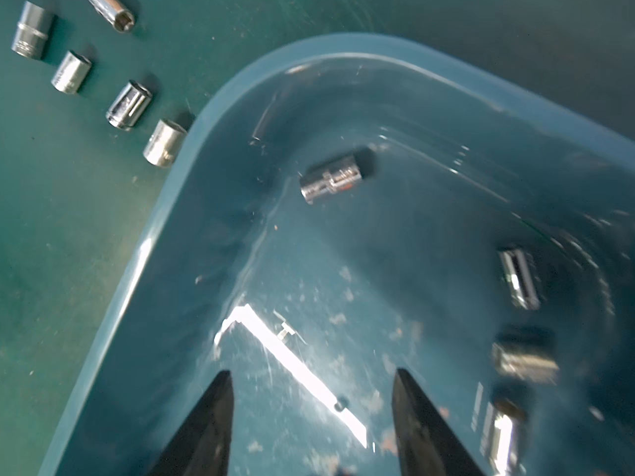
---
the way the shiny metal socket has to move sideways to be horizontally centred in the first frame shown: right.
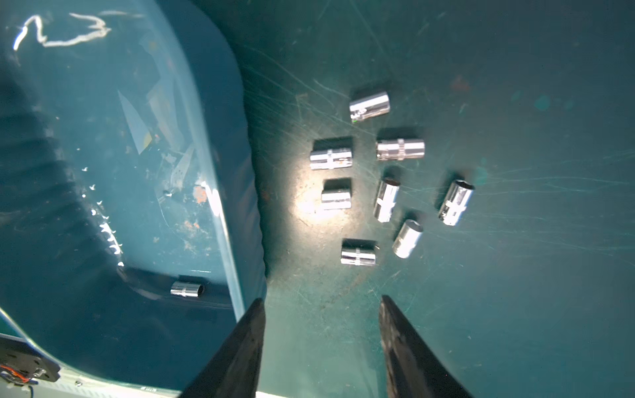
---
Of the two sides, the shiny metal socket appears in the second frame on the right.
